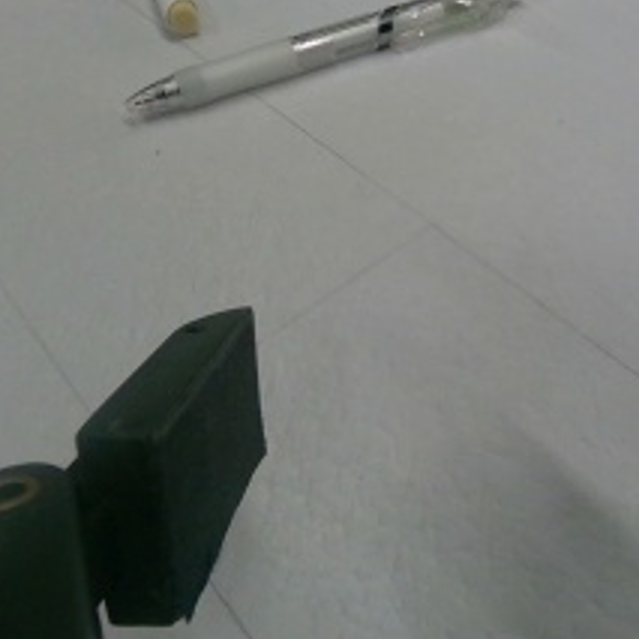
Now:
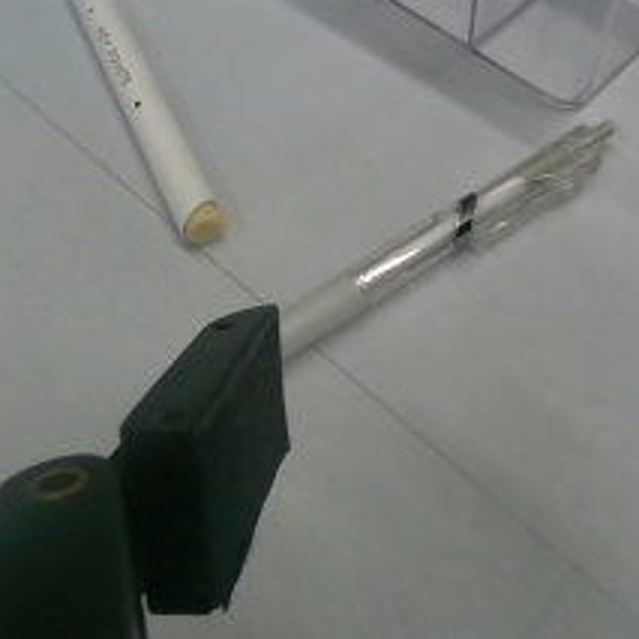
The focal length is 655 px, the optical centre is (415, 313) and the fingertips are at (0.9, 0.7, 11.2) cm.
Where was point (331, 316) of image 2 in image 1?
[268, 72]
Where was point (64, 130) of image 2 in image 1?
out of view
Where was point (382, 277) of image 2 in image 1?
[315, 49]
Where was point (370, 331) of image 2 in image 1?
[300, 89]
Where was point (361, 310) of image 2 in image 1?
[296, 73]
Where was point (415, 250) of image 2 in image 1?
[344, 35]
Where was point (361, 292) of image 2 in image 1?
[297, 57]
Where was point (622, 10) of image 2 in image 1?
out of view
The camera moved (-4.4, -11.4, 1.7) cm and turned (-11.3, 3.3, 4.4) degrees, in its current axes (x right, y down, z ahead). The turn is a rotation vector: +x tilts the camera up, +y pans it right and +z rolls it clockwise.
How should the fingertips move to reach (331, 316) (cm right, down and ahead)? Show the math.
Same point in image 1: (268, 72)
Lens distortion: small
Corrected for the turn = (268, 72) rotated by (11.3, -3.3, -4.4) degrees = (185, -78)
Shift in y = -78 - 316 = -394 px
Pixels from centre = -78 - 313 = -391 px
Depth = (focal length * move down - pixels from centre * move ahead) / shift = (655 * (-11.4) - (-391) * 1.7) / (-394) = (-7467 - (-664.7)) / (-394) = -6802.3 / (-394) = 17.3 cm
Right of the camera = (x - centre x) * depth / focal length = (331 - 415) * 17.3 / 655 = -2.2 cm
Down from the camera = (y - centre y) * depth / focal length = (316 - 313) * 17.3 / 655 = 0.1 cm
From the fingertips = (right, down, depth) - fingertips = (-2.2, 0.1, 17.3) - (0.9, 0.7, 11.2) = (-3.1, -0.6, 6.1) cm
Would the fingertips close on that exact spot? no
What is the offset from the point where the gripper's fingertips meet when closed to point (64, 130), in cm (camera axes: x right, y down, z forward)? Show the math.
Same point in image 1: out of view, so can't triangulate
Estimated depth ~ 20.4 cm
Right of the camera = (x - centre x) * depth / focal length = (64 - 415) * 20.4 / 655 = -10.9 cm
Down from the camera = (y - centre y) * depth / focal length = (130 - 313) * 20.4 / 655 = -5.7 cm
From the fingertips = (right, down, depth) - fingertips = (-10.9, -5.7, 20.4) - (0.9, 0.7, 11.2) = (-11.8, -6.4, 9.2) cm
Would the fingertips close on that exact spot? no
